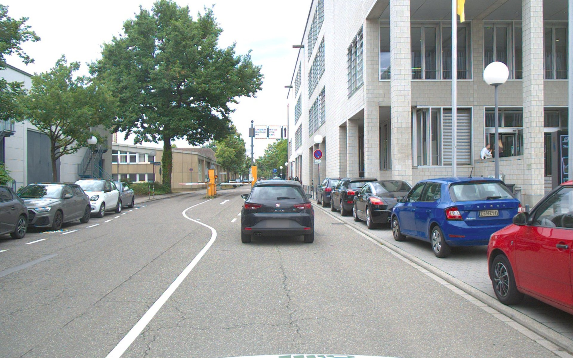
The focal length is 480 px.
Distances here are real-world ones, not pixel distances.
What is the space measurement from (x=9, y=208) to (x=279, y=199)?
7131mm

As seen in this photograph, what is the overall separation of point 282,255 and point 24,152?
31.1 meters

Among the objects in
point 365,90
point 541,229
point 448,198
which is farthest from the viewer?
point 365,90

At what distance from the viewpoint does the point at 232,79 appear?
4344 cm

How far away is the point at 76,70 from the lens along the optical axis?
29.0 m

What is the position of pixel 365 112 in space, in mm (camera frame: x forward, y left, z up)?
(24783, -3813, 3145)

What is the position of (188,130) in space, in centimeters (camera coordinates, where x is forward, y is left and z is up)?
(5308, 1136, 475)

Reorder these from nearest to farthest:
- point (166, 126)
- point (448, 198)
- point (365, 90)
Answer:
1. point (448, 198)
2. point (365, 90)
3. point (166, 126)

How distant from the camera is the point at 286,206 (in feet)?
34.7

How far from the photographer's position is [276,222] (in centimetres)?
1036

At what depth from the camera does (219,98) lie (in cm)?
4597

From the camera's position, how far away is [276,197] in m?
10.6

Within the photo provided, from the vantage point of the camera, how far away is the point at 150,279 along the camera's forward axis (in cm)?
727

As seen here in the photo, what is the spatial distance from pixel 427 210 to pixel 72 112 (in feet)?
80.3

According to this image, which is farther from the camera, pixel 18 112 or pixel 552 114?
pixel 552 114

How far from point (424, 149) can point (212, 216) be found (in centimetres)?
1376

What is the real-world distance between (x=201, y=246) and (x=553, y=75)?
2254 centimetres

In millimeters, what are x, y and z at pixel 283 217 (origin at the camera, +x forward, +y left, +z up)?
(10545, 170, -859)

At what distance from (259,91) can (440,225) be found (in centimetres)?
4315

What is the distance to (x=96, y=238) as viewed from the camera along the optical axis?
12729mm

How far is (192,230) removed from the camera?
13988 mm

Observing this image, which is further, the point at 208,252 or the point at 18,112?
the point at 18,112
